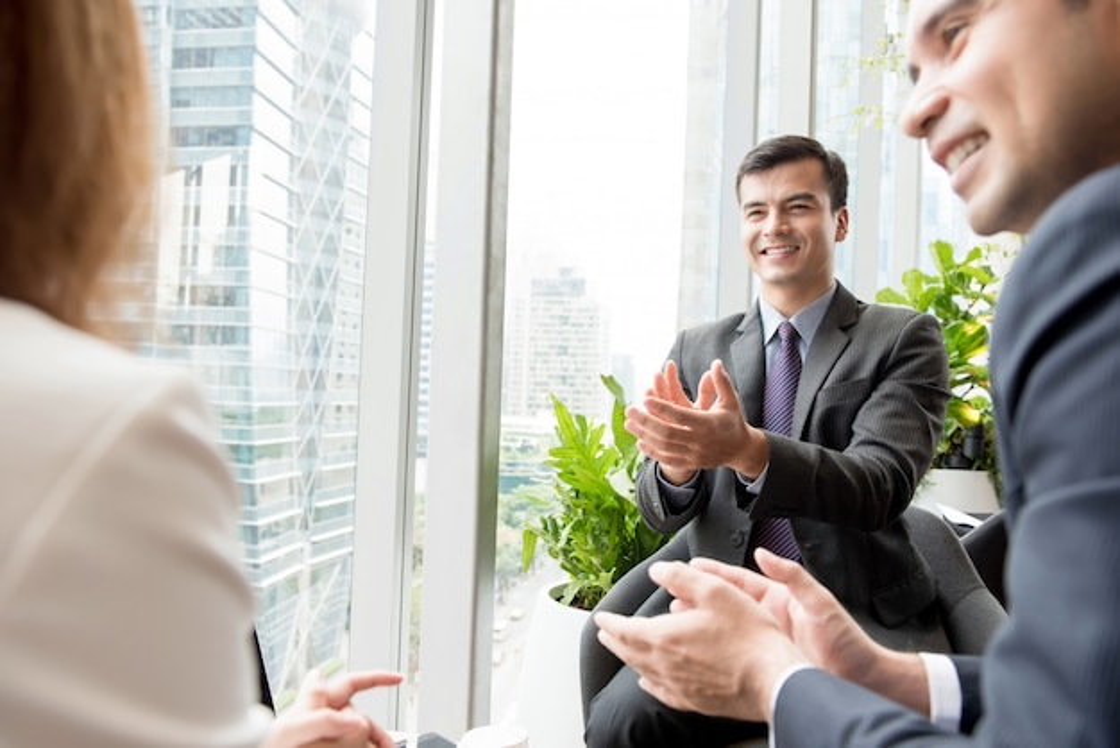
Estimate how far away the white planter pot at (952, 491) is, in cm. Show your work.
Opposite edges: (915, 498), (999, 507)
True size ≈ 30.8 cm
Size in pixels = √((999 − 915)² + (507 − 498)²) = 84 px
Focal length ≈ 860 px
Depth = focal length × true size ÷ size in pixels = 860 × 30.8 ÷ 84 = 315.3 cm
